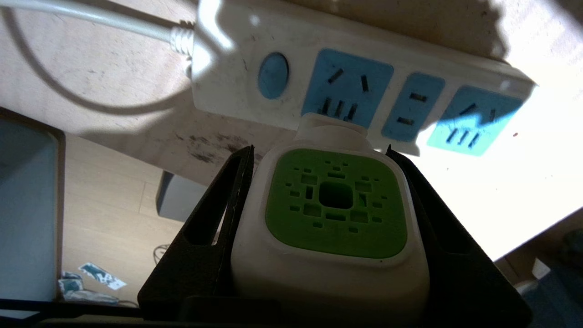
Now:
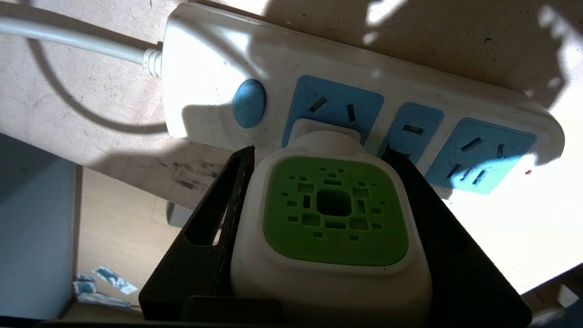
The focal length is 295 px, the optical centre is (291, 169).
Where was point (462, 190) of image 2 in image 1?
[459, 152]
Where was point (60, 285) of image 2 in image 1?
[44, 283]
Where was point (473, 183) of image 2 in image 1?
[469, 146]
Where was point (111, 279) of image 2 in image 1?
[98, 275]
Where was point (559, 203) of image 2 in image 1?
[538, 168]
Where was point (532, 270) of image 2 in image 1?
[514, 232]
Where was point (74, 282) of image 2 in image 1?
[59, 280]
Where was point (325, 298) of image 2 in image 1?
moved
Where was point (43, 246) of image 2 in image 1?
[25, 243]
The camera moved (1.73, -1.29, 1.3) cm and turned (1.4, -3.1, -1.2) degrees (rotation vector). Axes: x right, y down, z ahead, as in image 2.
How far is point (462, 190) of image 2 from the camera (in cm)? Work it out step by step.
Same point in image 1: (459, 152)
Lens distortion: small
With the camera's turn undone = (459, 152) rotated by (-1.4, 3.1, 1.2) degrees = (481, 163)
Shift in y = 163 - 190 = -27 px
Pixels from centre = 163 - 169 = -6 px
Depth = (focal length * move down - pixels from centre * move ahead) / shift = (295 * (-1.29) - (-6) * 1.3) / (-27) = (-380.55 - (-7.8)) / (-27) = -372.75 / (-27) = 13.8 cm
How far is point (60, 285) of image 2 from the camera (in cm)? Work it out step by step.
Same point in image 1: (44, 283)
Lens distortion: small
With the camera's turn undone = (44, 283) rotated by (-1.4, 3.1, 1.2) degrees = (66, 281)
Shift in x = 66 - 60 = 6 px, too small to triangulate
Estimated depth: about 128.8 cm
